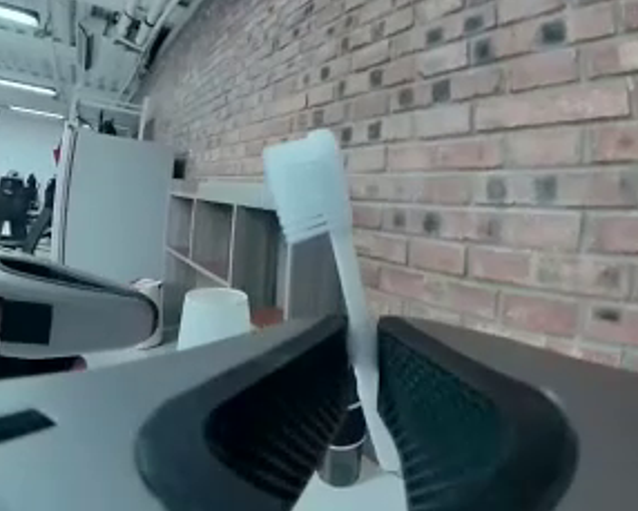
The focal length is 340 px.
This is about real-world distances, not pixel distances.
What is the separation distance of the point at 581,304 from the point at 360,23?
715 mm

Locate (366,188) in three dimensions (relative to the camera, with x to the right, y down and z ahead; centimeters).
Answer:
(9.6, -13.3, 67.1)

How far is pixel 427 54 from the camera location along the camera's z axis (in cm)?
52.3

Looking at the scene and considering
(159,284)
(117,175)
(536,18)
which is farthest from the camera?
(117,175)

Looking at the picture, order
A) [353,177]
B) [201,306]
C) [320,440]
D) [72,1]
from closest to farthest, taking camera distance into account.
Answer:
[320,440] < [201,306] < [353,177] < [72,1]

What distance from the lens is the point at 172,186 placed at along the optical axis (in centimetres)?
127.2

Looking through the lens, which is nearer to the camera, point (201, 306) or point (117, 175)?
point (201, 306)

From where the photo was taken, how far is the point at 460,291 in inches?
20.61

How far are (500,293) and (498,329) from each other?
0.054m

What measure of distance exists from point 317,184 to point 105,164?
170.1cm

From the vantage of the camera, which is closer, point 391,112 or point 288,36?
point 391,112

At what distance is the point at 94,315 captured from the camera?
0.150 metres

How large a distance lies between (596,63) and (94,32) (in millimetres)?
3668

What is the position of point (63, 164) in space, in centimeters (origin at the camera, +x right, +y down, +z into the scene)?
(-115.2, -33.8, 131.9)

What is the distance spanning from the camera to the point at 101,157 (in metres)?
1.404

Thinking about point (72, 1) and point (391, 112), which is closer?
point (391, 112)

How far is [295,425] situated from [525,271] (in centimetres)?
45.5

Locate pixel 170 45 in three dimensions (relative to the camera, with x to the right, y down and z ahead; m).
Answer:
(-1.271, -1.622, 2.319)

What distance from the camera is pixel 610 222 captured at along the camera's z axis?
33.8 centimetres

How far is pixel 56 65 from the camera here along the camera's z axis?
3.598 m

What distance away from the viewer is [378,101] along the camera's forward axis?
2.062ft

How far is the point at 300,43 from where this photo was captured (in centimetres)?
84.7

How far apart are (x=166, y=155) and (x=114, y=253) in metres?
0.529
